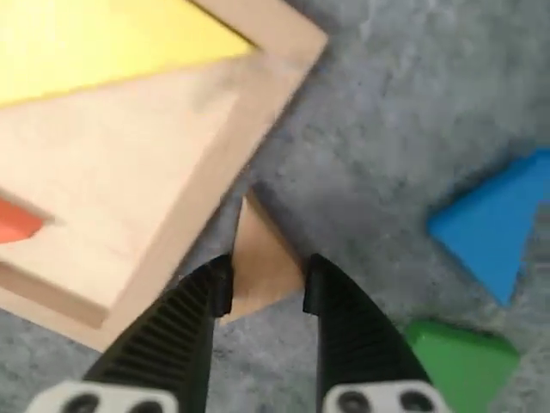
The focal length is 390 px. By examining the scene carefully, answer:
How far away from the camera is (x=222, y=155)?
96 mm

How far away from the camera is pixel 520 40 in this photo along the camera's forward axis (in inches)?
3.43

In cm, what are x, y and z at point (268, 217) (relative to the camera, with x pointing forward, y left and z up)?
(11.2, 0.1, -0.4)

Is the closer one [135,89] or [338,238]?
[135,89]

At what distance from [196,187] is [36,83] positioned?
0.04 metres

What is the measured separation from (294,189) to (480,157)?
0.160 ft

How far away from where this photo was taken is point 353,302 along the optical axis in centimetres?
10.0

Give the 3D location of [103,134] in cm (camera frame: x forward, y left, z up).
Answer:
(10.2, 4.3, 1.7)

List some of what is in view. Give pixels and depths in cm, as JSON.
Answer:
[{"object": "square wooden tray", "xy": [259, 120], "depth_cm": 9.1}]

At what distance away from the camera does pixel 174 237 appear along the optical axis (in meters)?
0.11

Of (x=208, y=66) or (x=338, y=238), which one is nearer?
(x=208, y=66)

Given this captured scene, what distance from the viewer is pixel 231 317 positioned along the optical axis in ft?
0.40

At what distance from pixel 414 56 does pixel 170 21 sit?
0.179 feet

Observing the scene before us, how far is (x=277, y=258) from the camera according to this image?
0.11 meters

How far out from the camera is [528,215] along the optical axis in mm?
99

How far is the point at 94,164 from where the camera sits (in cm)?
10.6

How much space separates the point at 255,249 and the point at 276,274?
0.033 ft

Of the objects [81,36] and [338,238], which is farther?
[338,238]
